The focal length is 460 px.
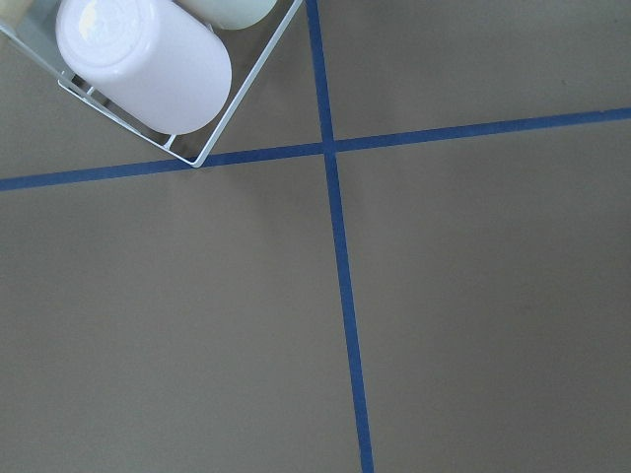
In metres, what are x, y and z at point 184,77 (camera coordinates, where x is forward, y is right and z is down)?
(0.252, -0.072, -0.089)

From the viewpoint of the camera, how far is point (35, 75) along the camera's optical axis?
0.39m

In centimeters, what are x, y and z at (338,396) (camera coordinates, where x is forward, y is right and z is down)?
(37.8, 1.9, 13.0)

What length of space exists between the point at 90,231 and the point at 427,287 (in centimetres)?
28.5

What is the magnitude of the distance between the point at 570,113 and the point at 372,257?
0.685ft

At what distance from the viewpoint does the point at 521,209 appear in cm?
38.5

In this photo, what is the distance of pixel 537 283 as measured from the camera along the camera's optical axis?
0.38 meters

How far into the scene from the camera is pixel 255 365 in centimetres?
37.9

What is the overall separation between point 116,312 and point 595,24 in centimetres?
47.5

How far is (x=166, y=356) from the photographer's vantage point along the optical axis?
0.38 m

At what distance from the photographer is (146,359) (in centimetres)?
37.8

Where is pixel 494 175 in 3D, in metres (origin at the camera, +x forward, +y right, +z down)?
(0.386, 0.150, -0.053)

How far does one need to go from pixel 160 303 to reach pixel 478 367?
269mm

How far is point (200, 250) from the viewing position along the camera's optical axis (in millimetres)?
382

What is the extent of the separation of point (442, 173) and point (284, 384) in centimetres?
22.0

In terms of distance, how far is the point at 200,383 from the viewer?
0.38 meters

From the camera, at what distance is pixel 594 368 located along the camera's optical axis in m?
0.38

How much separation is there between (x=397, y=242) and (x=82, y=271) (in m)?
0.26
